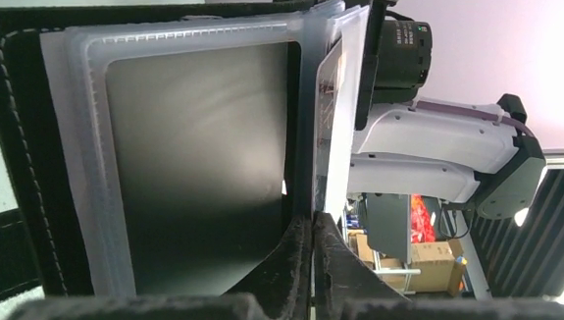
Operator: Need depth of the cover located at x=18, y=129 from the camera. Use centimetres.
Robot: ~8.4 centimetres.
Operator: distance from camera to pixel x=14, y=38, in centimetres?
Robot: ~7.8 centimetres.
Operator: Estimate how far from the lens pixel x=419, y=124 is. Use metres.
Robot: ~0.399 metres.
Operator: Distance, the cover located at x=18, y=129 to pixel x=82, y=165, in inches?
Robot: ~0.5 inches.
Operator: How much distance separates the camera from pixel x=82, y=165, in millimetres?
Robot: ~92 millimetres.
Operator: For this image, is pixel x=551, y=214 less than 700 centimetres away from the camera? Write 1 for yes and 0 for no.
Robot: 1
